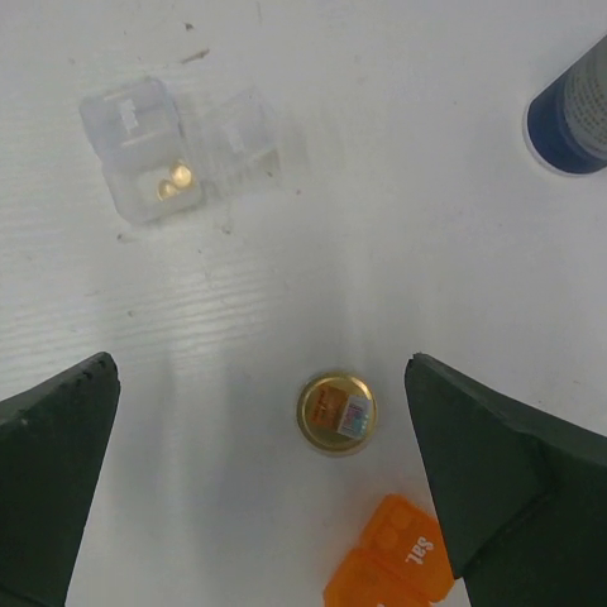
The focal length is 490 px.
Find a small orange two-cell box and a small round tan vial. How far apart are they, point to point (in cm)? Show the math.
Small orange two-cell box: at (398, 568), depth ~ 20.1 cm
Small round tan vial: at (337, 410), depth ~ 21.6 cm
Gap in the image plane ~ 6.7 cm
Depth gap = 21.6 - 20.1 = 1.5 cm
Distance = sqrt(gap in the image plane**2 + depth gap**2) = sqrt(6.7**2 + 1.5**2) = 6.9 cm
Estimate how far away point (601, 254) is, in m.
0.241
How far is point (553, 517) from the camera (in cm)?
7.5
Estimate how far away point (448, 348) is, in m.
0.234
